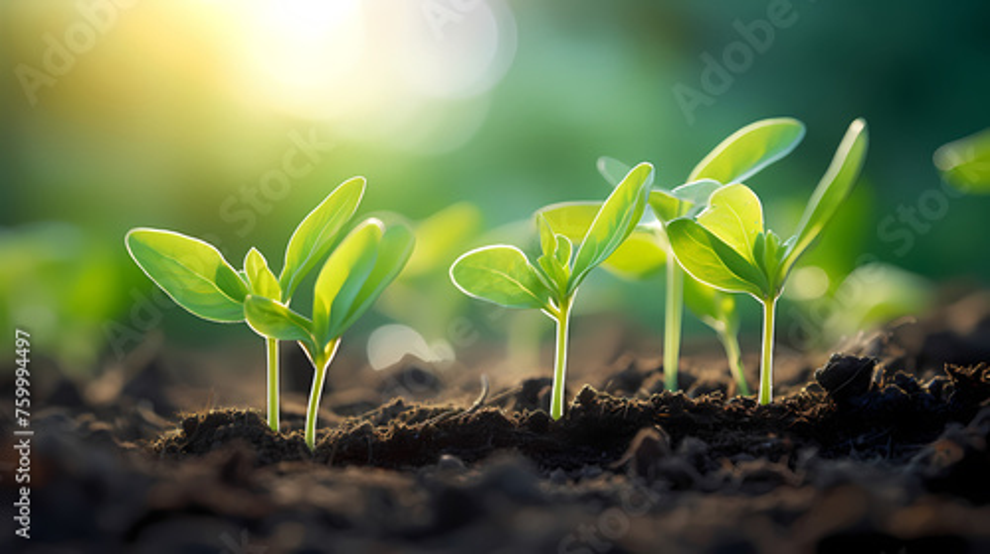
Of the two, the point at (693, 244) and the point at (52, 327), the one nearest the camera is the point at (693, 244).
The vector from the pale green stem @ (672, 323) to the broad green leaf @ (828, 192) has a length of 4 cm.
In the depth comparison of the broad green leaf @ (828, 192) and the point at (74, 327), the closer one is the broad green leaf @ (828, 192).
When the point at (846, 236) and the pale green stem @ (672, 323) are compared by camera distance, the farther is the point at (846, 236).
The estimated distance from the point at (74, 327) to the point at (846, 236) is 23 cm.
